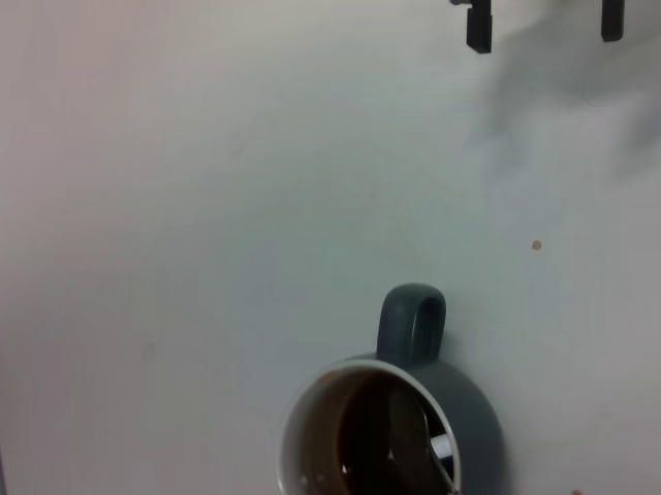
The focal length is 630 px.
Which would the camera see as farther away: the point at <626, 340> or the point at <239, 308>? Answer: The point at <239, 308> sits farther back.
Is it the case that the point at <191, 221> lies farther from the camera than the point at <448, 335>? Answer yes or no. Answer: Yes
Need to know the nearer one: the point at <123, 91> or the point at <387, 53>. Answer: That's the point at <387, 53>.
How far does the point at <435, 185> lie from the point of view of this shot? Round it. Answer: 35 centimetres.
